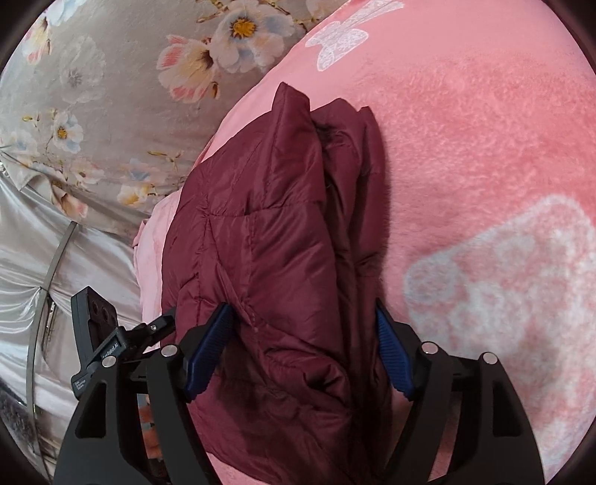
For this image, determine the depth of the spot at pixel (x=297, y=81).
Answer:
Close to 323 mm.
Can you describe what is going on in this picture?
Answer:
A gripper with two black jaws and blue pads is positioned around a folded, puffy maroon garment lying on pink fabric with white patterns, next to shiny grey floral fabric.
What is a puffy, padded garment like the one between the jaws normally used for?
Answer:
Keeping warm
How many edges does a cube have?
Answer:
A cube has 12 edges.
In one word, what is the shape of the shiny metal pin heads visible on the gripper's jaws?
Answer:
Round
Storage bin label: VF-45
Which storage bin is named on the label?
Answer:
The label names storage bin VF-45.
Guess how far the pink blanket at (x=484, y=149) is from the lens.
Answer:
Depth: 83 mm.
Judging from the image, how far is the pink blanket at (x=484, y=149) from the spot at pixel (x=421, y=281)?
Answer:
The distance is about 80 mm.
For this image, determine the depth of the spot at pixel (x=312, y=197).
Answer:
It's about 107 mm away.
